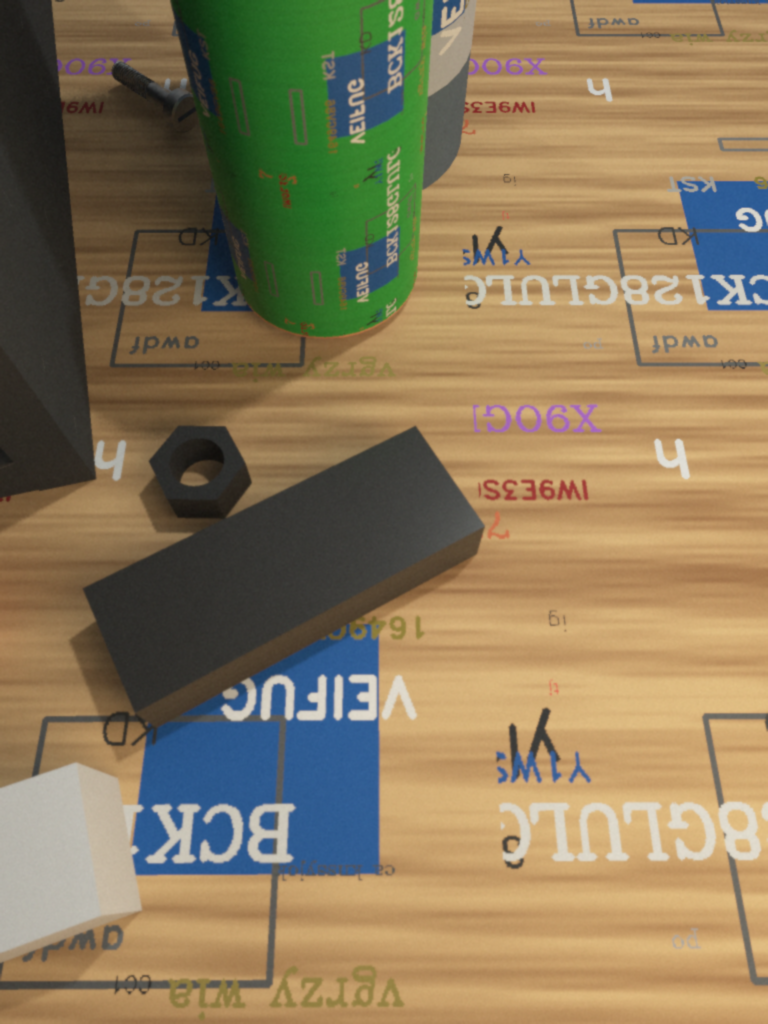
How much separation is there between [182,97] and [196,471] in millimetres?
164

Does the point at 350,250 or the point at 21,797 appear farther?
the point at 350,250

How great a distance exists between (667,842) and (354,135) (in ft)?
0.66

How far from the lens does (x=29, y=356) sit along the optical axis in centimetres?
20.2

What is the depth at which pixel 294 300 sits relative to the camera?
24.7cm

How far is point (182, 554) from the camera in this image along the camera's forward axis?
0.21 meters

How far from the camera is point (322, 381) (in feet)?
0.85

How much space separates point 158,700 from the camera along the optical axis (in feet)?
0.63

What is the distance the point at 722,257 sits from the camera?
11.21 inches

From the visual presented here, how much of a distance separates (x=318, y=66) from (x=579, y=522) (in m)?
0.14

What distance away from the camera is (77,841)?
0.17 m

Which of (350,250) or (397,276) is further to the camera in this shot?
(397,276)

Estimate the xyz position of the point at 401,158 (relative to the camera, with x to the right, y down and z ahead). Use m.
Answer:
(0.005, -0.098, 0.210)

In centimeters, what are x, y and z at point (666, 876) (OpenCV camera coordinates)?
(7.2, 9.3, 19.3)

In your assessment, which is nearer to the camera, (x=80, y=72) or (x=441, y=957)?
(x=441, y=957)

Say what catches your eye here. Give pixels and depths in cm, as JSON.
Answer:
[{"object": "nut", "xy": [192, 452], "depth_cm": 24.0}]

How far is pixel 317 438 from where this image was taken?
25.0 cm

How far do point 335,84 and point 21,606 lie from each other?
0.548ft
